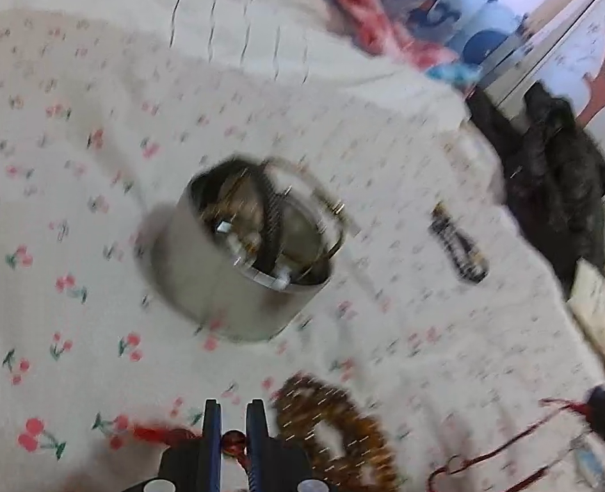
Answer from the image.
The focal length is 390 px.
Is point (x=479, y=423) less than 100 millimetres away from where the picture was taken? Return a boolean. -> false
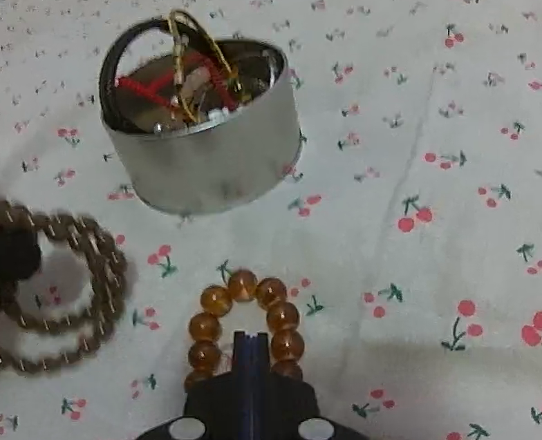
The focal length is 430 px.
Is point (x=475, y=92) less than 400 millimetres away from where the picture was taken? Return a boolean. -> true
